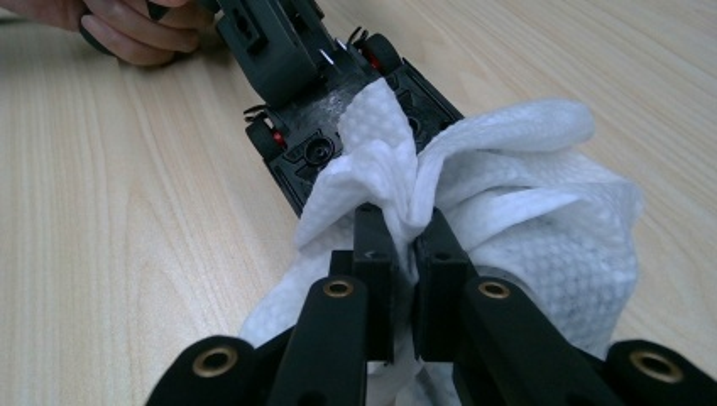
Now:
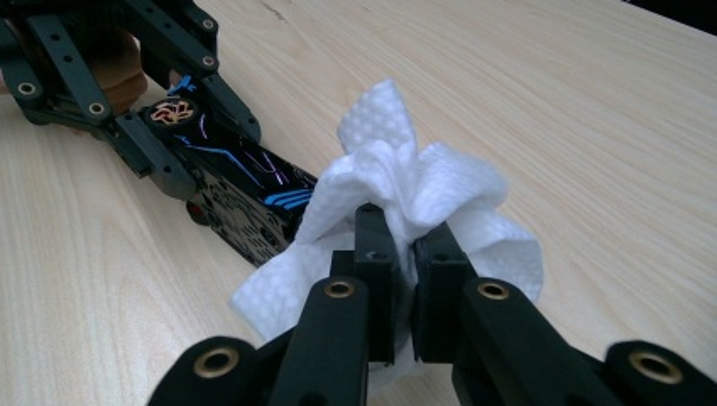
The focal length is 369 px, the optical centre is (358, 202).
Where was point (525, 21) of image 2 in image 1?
out of view
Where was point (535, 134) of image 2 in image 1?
[677, 109]
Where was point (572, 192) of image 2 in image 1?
out of view
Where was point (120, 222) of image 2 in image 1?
[148, 191]
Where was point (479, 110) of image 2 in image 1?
[596, 74]
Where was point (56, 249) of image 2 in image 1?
[77, 218]
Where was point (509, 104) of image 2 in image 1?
[638, 67]
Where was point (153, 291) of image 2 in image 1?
[177, 281]
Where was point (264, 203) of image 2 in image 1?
moved
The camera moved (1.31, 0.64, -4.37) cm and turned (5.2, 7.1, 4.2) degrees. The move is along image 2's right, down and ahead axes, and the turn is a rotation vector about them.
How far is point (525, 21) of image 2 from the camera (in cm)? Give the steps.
Same point in image 1: out of view, so can't triangulate
Depth by eye ~ 36.5 cm
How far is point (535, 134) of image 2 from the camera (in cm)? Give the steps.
Same point in image 1: (677, 109)
Lens distortion: small
Without the rotation = (677, 109) rotated by (-5.2, -7.1, -4.2) degrees = (594, 132)
Parallax in x = 594 - 535 = 59 px
Pixels from centre = 594 - 358 = 236 px
Depth = (focal length * move right - pixels from centre * move ahead) / parallax = (369 * 1.31 - 236 * (-4.37)) / 59 = (483.39 - (-1031.32)) / 59 = 1514.71 / 59 = 25.7 cm
